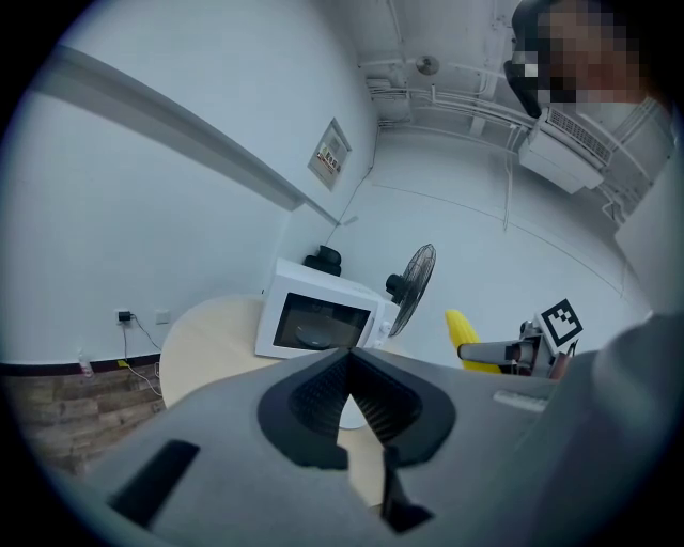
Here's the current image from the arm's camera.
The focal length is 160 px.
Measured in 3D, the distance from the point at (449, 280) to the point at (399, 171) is 1.4m.
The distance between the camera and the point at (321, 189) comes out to 1.4m.
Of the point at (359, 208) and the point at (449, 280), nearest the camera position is the point at (449, 280).
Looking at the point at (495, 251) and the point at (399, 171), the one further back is the point at (399, 171).
